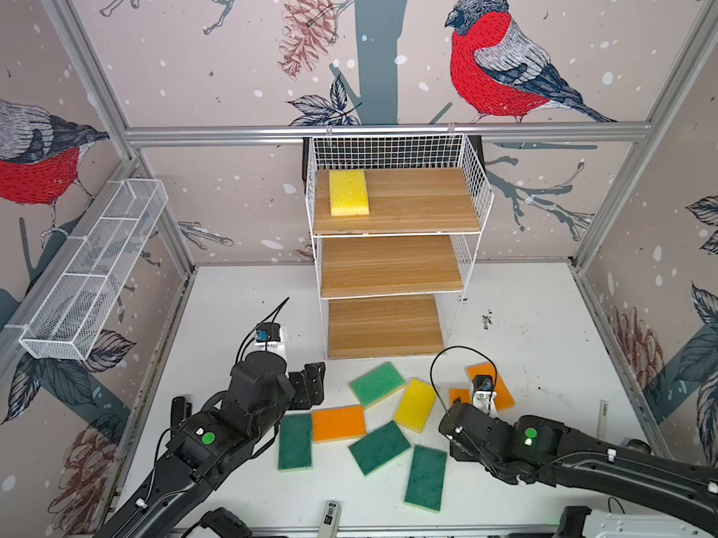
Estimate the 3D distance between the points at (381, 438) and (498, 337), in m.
0.416
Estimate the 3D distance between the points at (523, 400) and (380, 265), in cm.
46.2
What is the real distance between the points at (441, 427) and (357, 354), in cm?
40.8
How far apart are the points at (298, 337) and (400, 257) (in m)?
0.353
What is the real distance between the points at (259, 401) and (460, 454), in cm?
37.2
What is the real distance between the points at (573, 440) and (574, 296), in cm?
72.1
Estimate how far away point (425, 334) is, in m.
1.057
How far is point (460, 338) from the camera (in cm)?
105.0
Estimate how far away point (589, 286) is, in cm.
123.5
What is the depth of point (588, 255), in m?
1.222
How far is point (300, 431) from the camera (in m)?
0.886
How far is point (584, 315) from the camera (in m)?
1.120
